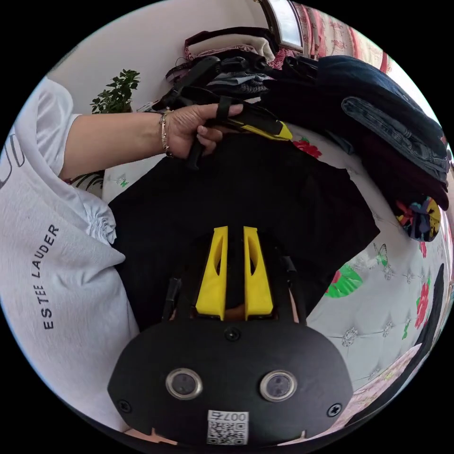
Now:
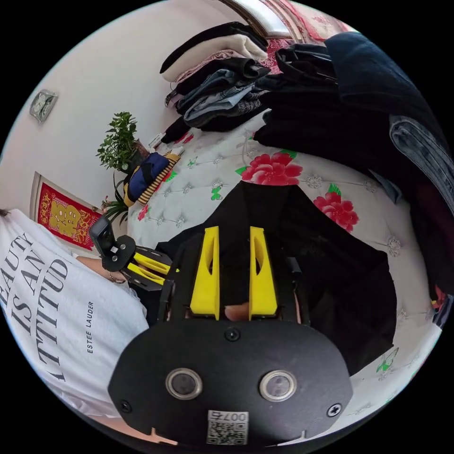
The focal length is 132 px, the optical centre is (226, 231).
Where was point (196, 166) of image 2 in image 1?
hidden
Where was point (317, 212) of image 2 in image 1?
[293, 145]
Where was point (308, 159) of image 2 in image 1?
[287, 124]
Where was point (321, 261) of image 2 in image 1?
[299, 166]
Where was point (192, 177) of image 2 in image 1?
hidden
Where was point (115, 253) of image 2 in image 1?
moved
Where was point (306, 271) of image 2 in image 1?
[290, 170]
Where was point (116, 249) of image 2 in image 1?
moved
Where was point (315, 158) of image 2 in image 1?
[292, 125]
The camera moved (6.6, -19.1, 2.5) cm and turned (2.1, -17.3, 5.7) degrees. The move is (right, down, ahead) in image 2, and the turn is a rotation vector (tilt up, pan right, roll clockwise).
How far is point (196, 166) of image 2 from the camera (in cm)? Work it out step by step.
Same point in image 1: hidden, so can't triangulate
Estimated depth ≈ 44.2 cm
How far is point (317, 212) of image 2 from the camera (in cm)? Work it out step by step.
Same point in image 1: (293, 145)
Lens distortion: too large to triangulate
Estimated depth ≈ 19.0 cm
